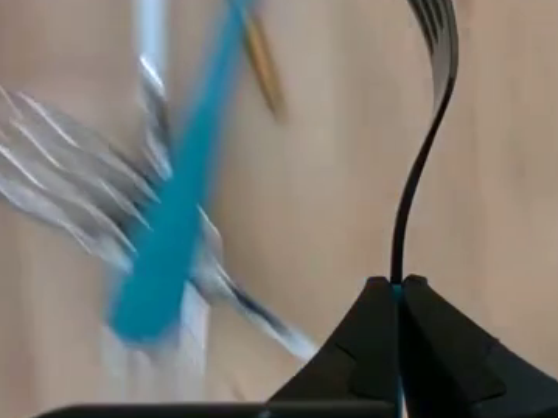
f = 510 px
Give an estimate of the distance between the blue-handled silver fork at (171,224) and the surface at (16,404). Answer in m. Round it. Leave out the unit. 0.07
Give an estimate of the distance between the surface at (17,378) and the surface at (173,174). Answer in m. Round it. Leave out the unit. 0.07
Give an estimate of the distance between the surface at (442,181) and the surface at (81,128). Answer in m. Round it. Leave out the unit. 0.11
